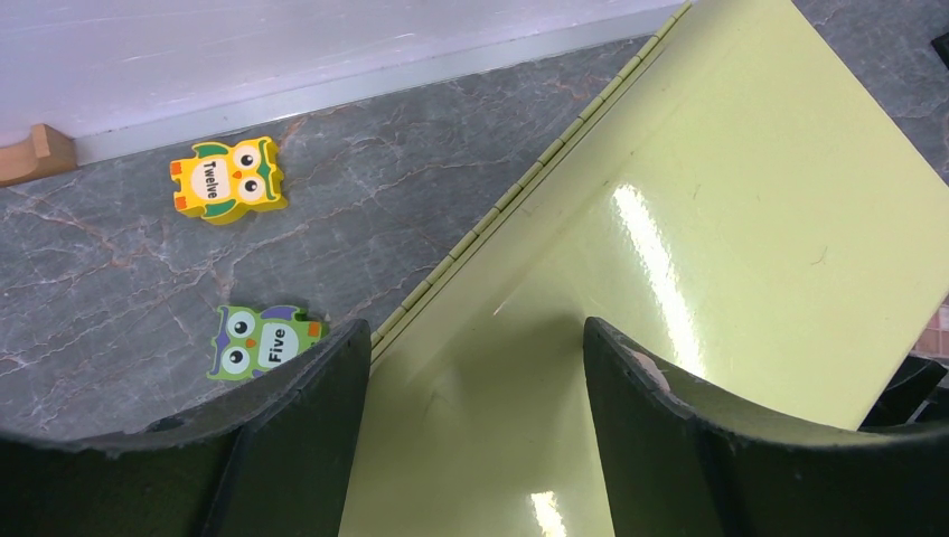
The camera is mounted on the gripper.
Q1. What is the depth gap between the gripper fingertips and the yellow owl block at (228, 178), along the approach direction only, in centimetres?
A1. Measured along the approach axis, the fingertips are short of the yellow owl block at (228, 178) by 17.8 cm.

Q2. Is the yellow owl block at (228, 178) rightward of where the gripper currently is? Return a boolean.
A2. False

